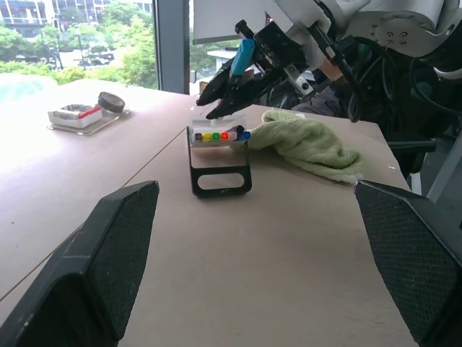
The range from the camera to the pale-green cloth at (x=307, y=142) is 42.5 cm.
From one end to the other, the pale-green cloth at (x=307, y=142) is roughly 16.2 cm.
